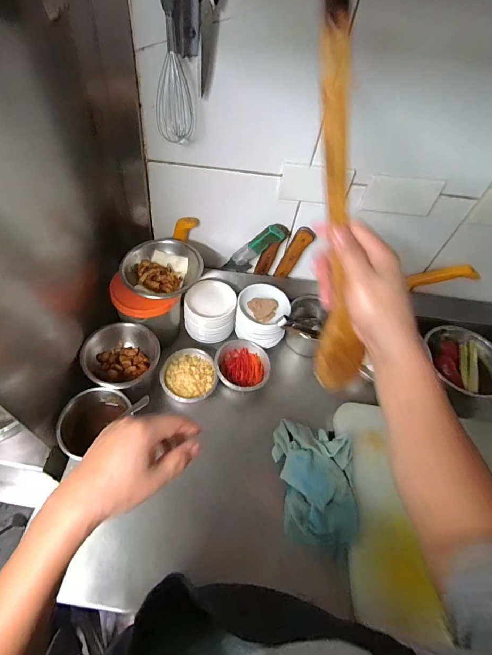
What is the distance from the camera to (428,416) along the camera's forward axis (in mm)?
355

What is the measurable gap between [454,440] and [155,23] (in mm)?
619

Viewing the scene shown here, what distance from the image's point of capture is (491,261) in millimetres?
743

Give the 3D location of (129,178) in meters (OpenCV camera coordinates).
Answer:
(-0.226, -0.287, 0.589)

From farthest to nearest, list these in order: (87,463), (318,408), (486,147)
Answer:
(318,408) → (486,147) → (87,463)

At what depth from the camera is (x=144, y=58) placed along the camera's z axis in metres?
0.441

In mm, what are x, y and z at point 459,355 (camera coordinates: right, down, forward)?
(468, 55, 808)

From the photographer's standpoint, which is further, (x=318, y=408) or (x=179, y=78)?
(x=318, y=408)

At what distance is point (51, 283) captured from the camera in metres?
0.637

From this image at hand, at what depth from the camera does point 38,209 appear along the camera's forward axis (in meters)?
0.572

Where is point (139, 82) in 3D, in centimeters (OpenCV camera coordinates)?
(-16.6, -38.0, 46.5)

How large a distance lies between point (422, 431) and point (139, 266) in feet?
1.738

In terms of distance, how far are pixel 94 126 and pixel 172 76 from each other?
0.166 meters

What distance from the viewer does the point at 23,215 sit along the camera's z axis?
1.834 ft

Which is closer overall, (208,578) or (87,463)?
(87,463)

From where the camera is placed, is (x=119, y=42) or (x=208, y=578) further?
(x=208, y=578)

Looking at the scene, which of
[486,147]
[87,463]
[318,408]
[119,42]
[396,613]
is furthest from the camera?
[318,408]

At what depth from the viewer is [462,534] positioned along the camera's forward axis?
367 mm

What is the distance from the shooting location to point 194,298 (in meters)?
0.698

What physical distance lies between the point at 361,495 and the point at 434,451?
0.860ft

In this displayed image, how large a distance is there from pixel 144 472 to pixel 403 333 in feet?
0.933

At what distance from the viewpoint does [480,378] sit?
0.805 meters

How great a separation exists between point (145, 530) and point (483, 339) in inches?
31.06
